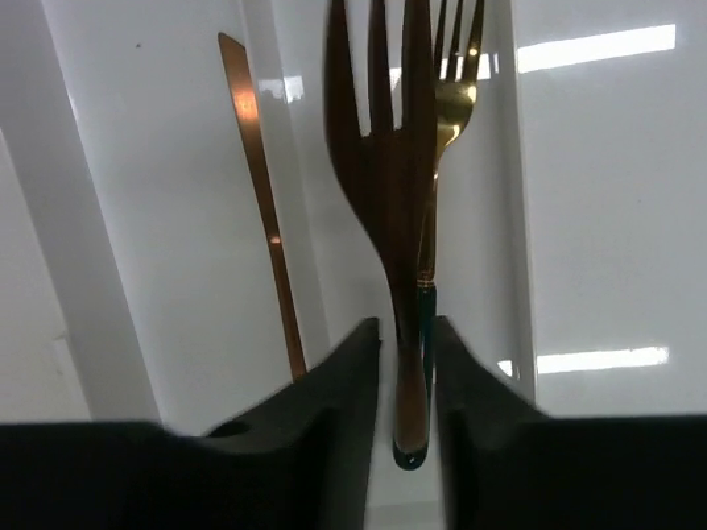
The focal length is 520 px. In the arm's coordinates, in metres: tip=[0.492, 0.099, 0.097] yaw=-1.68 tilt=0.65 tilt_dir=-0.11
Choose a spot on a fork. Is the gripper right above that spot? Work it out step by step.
Fork: pixel (455, 92)
Where the gripper would land: (411, 277)
Gap right in the picture ≈ 0.018 m
Gap up in the picture ≈ 0.068 m
Picture right, in the arm's axes = (cos(yaw), sin(yaw)) = (cos(-1.68), sin(-1.68)) = (-0.109, -0.994)
Picture up, in the arm's axes = (-sin(yaw), cos(yaw)) = (0.994, -0.109)
Move = gap right · picture right + gap up · picture up = 0.018 · (-0.109, -0.994) + 0.068 · (0.994, -0.109) = (0.066, -0.025) m
New position = tip + move = (0.492, 0.099) + (0.066, -0.025) = (0.558, 0.074) m
Distance to move = √(0.066² + (-0.025)²) = 0.071 m
Lined up (within 0.02 m)? 0.071 ≥ 0.02, so no
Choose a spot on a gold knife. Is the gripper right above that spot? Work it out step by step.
Gold knife: pixel (232, 52)
Where the gripper would land: (411, 277)
Gap right in the picture ≈ -0.061 m
Gap up in the picture ≈ 0.084 m
Picture right, in the arm's axes = (cos(yaw), sin(yaw)) = (cos(-1.68), sin(-1.68)) = (-0.109, -0.994)
Picture up, in the arm's axes = (-sin(yaw), cos(yaw)) = (0.994, -0.109)
Move = gap right · picture right + gap up · picture up = -0.061 · (-0.109, -0.994) + 0.084 · (0.994, -0.109) = (0.090, 0.051) m
New position = tip + move = (0.492, 0.099) + (0.090, 0.051) = (0.582, 0.150) m
Distance to move = √(0.090² + 0.051²) = 0.103 m
Lined up (within 0.02 m)? 0.103 ≥ 0.02, so no
